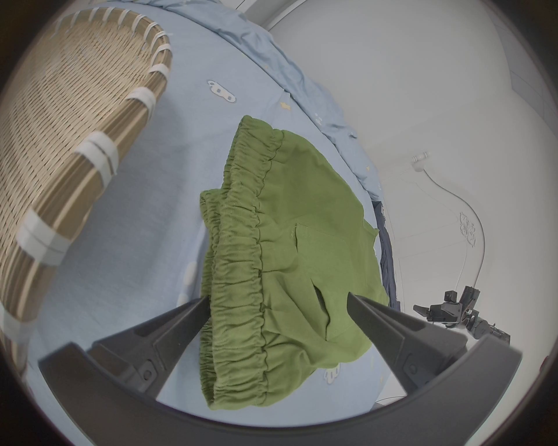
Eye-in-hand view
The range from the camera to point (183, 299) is eighty-two millimetres.
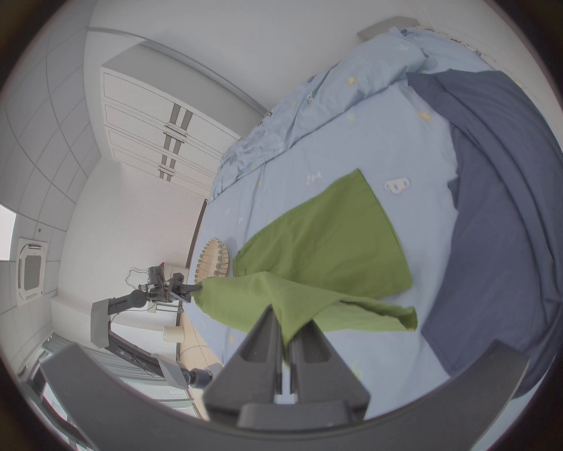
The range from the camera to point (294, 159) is five hundred twenty-six millimetres.
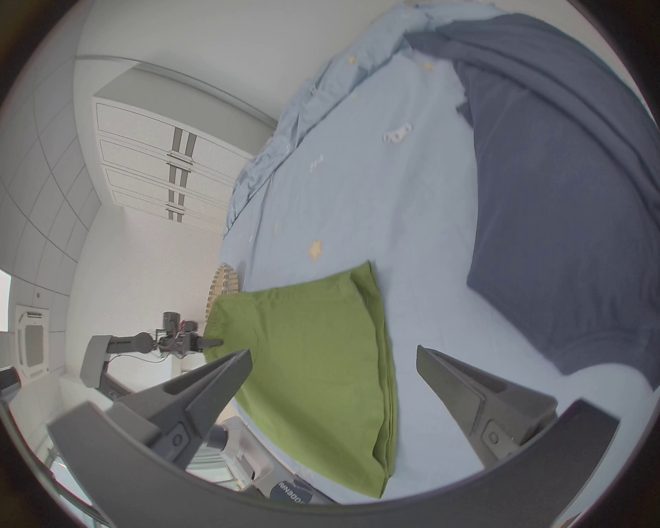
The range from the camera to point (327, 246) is two hundred ninety-three millimetres.
